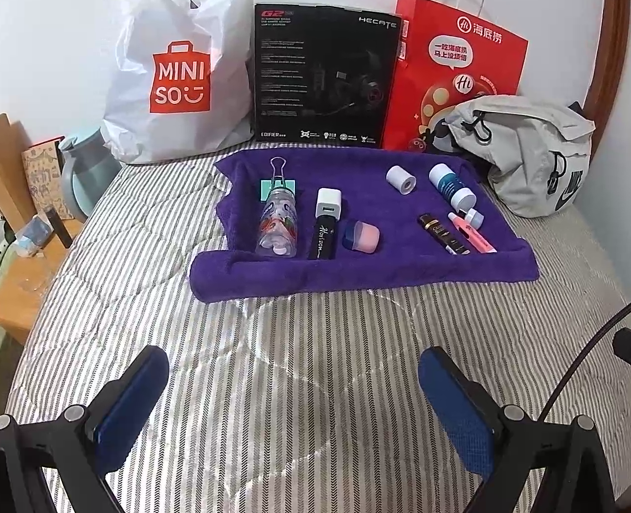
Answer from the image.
> For the striped bed @ (298,363) and the black tube @ (323,236), whose distance to the camera is larger? Tell me briefly.
The black tube lies farther out.
> As seen in the photo, which lies farther from the camera: the purple towel @ (361,270) or the blue bottle @ (450,187)? Tell me briefly.
The blue bottle is the farther one.
> Would you say the pink jar @ (361,236) lies more than 20 centimetres from where the camera is? True or false?
True.
> Tell me how far it is between the dark stick @ (442,233) and the pink pen @ (471,232). Tell me briefly.
Roughly 4.5 centimetres in a straight line.
> Find the depth of the pink pen @ (471,232). Tell me briefly.
The depth is 33.9 centimetres.
